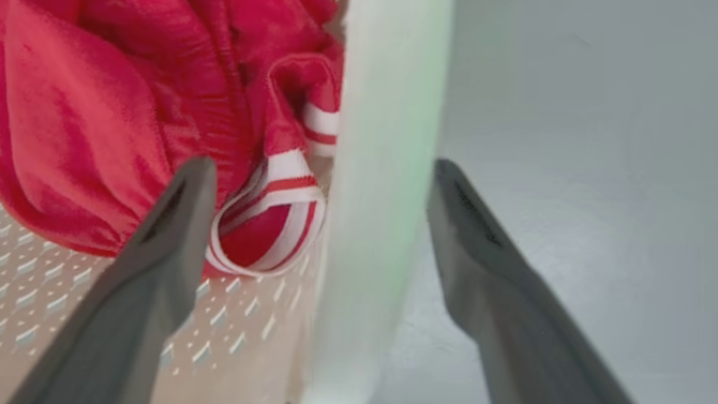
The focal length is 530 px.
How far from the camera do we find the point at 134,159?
0.158 metres

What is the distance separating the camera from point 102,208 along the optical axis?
0.169 meters

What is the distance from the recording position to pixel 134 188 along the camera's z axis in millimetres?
162

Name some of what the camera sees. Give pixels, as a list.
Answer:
- close white plastic basket handle (392,86)

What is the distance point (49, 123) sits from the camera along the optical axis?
161 millimetres

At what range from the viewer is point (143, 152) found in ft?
0.516
